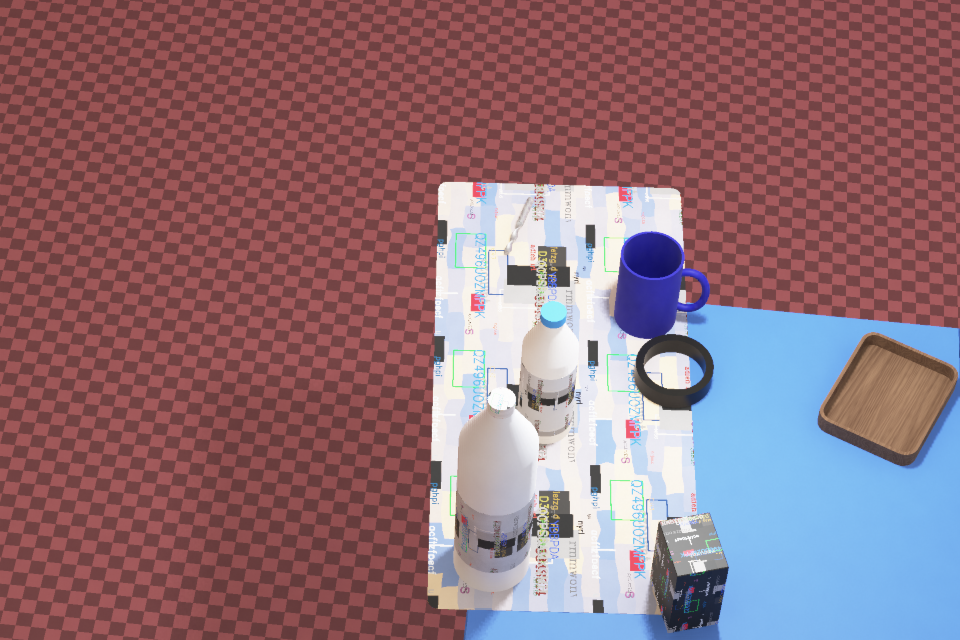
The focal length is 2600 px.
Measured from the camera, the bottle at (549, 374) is 3.01 m away.
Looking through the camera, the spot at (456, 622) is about 4.06 m away.
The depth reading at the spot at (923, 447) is 3.13 m.
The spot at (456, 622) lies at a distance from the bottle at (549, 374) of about 1.14 m.
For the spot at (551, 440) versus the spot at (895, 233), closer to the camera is the spot at (551, 440).
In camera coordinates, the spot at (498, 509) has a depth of 2.85 m.
